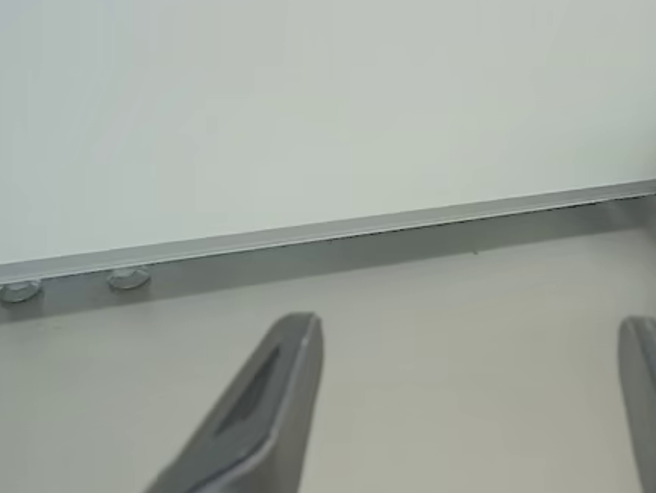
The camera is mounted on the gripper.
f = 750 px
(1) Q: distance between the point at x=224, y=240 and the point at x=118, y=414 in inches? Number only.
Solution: 6.9
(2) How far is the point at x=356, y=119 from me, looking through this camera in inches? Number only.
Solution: 25.6
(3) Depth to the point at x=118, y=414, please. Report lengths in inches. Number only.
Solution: 24.9
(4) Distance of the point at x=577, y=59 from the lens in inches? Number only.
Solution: 26.1
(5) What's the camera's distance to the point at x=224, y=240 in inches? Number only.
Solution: 27.4
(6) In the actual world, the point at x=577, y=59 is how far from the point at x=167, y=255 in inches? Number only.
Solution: 16.2
